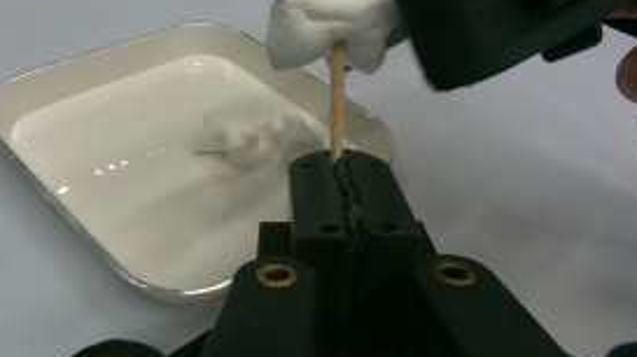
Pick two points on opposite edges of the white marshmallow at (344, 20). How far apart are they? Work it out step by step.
Real size: about 3.0 cm
Endpoints: (271, 13), (392, 26)
Size in the image = sqrt((392 - 271)^2 + (26 - 13)^2) = 122 px
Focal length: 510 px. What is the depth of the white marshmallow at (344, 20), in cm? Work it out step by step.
Distance from the camera = focal length * real size / size in the image = 510 * 3.0 / 122 = 12.5 cm
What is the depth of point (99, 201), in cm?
21.1
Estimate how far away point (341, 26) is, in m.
0.118
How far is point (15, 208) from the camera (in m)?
0.203
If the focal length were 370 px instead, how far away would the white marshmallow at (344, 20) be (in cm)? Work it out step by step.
Distance from the camera = focal length * real size / size in the image = 370 * 3.0 / 122 = 9.1 cm
